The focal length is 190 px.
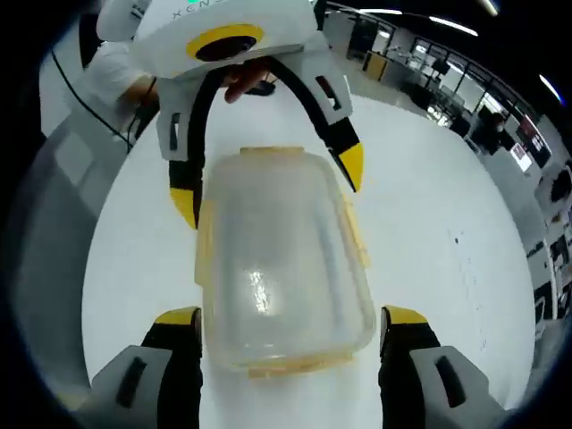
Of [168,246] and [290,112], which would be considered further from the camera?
[290,112]

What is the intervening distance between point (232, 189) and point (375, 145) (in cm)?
28.7

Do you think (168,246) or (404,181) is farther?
(404,181)

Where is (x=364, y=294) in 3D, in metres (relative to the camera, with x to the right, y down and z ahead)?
(0.081, 0.080, 0.182)

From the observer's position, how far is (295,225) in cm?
21.3

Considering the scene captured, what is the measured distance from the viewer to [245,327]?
0.503 feet

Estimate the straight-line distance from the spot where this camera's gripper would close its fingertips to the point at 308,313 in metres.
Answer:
0.051

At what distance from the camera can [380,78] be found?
3054 millimetres

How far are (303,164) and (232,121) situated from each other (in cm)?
18.0

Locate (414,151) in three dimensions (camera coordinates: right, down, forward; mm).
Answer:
(293, -160, 350)

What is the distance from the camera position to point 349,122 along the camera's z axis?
11.0cm

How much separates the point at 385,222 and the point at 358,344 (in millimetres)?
159

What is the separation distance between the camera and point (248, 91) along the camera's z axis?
1.274ft

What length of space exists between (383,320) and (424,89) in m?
4.799

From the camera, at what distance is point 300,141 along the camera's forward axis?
302mm

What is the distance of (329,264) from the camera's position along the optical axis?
19.3cm

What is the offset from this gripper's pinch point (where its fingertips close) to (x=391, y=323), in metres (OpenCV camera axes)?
(0.042, -0.002, -0.051)

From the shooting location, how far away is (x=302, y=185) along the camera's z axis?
246 millimetres

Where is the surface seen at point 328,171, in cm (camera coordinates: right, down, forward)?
(5.8, -7.1, 26.6)

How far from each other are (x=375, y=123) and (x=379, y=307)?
1.344ft

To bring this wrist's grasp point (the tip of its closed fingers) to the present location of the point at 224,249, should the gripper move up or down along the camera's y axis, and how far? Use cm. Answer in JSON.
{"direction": "up", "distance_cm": 2.4}

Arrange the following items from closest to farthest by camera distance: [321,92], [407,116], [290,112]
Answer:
[321,92], [290,112], [407,116]

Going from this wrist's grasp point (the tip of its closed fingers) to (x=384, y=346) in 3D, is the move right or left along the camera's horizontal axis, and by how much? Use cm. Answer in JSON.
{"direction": "right", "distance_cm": 3.7}

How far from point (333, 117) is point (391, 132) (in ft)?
1.250

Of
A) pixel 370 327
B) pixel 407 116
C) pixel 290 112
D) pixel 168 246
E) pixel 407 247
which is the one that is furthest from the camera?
pixel 407 116

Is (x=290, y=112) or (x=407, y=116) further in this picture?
(x=407, y=116)

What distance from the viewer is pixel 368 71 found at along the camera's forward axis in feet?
10.311
